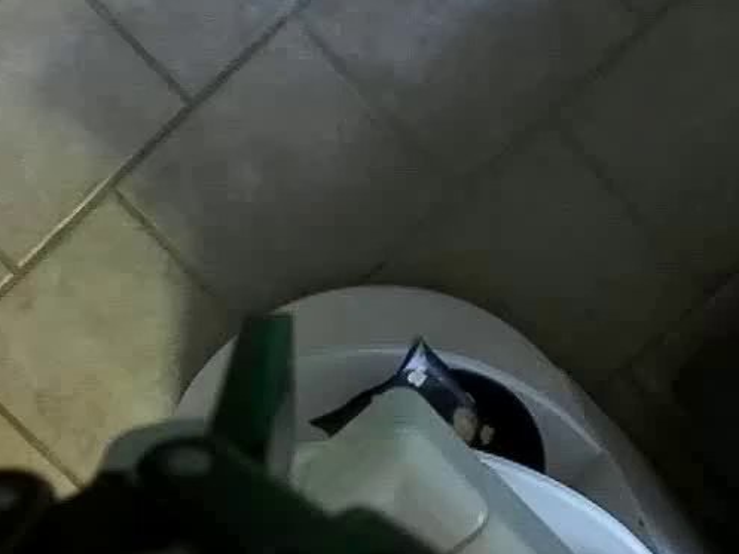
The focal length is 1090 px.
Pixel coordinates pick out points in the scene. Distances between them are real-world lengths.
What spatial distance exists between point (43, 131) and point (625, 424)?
791 mm

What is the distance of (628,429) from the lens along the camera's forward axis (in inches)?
53.08

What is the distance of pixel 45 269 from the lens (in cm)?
134.8

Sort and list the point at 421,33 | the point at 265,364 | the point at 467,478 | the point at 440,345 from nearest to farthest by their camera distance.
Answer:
the point at 265,364
the point at 467,478
the point at 440,345
the point at 421,33

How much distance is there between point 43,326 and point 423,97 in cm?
54.9

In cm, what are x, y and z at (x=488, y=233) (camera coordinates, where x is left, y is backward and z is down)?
(-14.3, -130.6, -5.2)

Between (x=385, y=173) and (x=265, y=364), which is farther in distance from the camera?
(x=385, y=173)

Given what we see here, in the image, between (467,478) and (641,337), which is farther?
(641,337)

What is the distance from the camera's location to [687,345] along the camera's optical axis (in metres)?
1.33

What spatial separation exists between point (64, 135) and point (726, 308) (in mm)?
822

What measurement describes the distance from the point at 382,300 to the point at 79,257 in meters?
0.41

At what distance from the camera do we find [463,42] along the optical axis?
49.74 inches

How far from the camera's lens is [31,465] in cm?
139.3

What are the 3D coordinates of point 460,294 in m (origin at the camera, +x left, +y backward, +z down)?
(-0.110, -1.321, 0.021)

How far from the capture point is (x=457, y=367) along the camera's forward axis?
1.02 m

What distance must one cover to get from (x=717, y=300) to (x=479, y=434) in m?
0.46

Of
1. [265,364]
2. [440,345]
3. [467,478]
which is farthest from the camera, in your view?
[440,345]

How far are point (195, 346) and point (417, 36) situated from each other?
1.526ft

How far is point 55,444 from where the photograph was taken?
1394mm

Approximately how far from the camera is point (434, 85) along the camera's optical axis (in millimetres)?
1275

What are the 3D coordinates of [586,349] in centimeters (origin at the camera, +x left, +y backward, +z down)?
(-26.4, -132.7, 8.8)

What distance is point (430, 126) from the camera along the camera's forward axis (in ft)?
4.21
